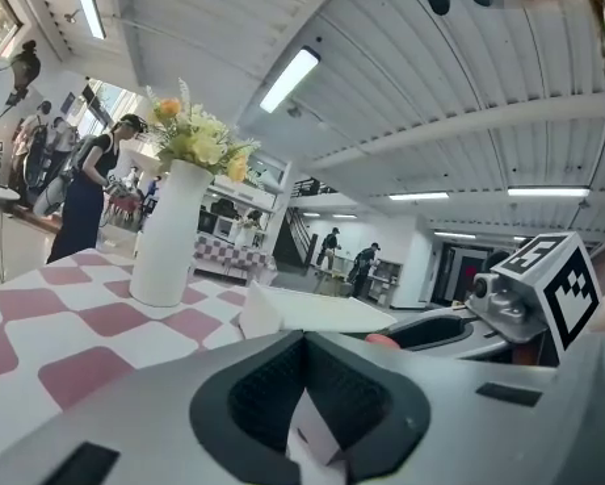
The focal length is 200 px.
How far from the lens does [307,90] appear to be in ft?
7.257

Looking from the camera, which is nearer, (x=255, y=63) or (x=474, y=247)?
(x=255, y=63)

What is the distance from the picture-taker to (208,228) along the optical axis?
225.1cm

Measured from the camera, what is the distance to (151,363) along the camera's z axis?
16.3 cm

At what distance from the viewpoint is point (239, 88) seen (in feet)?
7.932

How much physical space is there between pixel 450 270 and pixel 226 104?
7.219 m

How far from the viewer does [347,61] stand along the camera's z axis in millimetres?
1590

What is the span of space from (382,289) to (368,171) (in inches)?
131.07

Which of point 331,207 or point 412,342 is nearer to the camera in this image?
point 412,342

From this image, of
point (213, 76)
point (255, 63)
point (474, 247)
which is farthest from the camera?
point (474, 247)

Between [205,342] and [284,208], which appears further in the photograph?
[284,208]

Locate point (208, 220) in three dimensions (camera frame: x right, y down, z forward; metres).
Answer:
(-1.134, -0.257, 2.246)

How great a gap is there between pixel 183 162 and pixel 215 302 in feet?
0.917

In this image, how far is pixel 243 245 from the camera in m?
2.059

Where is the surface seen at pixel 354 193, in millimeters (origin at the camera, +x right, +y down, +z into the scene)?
(1357, -1252, 4912)

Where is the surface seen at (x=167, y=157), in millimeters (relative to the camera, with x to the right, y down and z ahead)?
(-233, -142, 285)

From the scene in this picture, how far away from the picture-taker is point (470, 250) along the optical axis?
504.7 centimetres

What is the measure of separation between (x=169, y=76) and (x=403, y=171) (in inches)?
179.32

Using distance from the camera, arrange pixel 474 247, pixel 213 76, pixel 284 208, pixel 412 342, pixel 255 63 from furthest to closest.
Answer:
1. pixel 474 247
2. pixel 284 208
3. pixel 213 76
4. pixel 255 63
5. pixel 412 342

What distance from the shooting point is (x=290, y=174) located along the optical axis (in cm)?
408.2

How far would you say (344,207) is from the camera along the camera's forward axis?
5257mm

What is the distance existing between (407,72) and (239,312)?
2483 millimetres

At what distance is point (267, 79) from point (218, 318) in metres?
2.985
